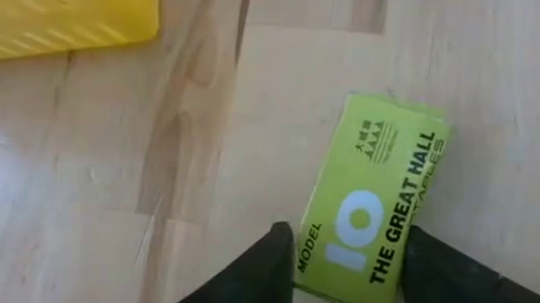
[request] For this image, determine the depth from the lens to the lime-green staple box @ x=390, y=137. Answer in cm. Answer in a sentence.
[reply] The range from the camera to the lime-green staple box @ x=390, y=137 is 9.8 cm.
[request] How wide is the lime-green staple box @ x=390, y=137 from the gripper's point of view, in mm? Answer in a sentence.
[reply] The estimated width of the lime-green staple box @ x=390, y=137 is 25 mm.
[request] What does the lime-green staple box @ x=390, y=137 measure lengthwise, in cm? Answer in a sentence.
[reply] The true length of the lime-green staple box @ x=390, y=137, not its pixel size, is 5.1 cm.
